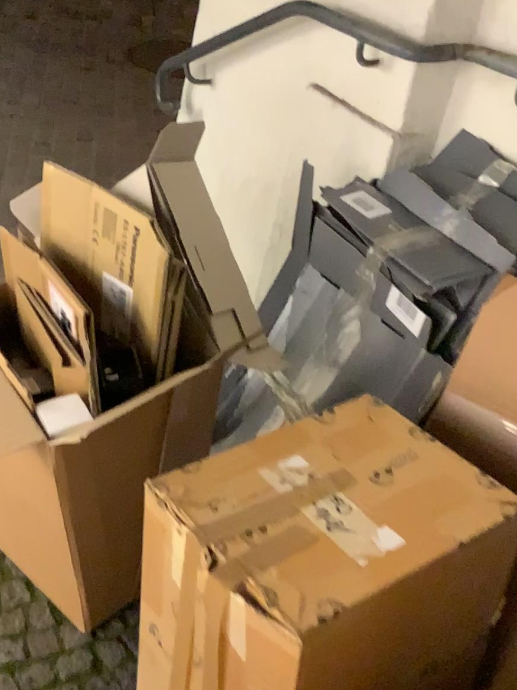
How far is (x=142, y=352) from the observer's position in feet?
4.86

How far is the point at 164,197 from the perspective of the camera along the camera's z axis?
5.37 ft

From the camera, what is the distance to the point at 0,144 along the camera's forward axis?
14.8 feet

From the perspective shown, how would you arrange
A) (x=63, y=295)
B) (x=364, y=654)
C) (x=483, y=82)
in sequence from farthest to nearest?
(x=483, y=82), (x=63, y=295), (x=364, y=654)

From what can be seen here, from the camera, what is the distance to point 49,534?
1547mm

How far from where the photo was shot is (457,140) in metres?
1.88

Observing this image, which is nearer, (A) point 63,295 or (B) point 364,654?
(B) point 364,654

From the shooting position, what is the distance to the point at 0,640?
1618 millimetres

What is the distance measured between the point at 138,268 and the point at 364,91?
774 mm

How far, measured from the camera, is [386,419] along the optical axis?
1.45m

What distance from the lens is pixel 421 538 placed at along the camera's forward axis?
121cm

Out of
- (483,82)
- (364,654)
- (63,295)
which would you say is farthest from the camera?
(483,82)

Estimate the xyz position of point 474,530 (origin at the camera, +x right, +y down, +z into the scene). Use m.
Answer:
(0.28, 0.24, 1.23)

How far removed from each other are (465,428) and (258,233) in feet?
3.27

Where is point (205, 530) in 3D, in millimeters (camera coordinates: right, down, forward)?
(-67, 231, 1174)

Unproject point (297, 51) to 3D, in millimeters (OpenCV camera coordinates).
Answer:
(88, -667, 2184)

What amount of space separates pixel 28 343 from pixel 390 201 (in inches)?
29.3

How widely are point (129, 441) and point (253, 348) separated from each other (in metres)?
0.28

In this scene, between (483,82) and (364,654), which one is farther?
(483,82)

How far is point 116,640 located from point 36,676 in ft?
0.50

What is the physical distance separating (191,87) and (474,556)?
1694mm

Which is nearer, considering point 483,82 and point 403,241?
point 403,241

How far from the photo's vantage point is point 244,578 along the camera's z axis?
1.13 m
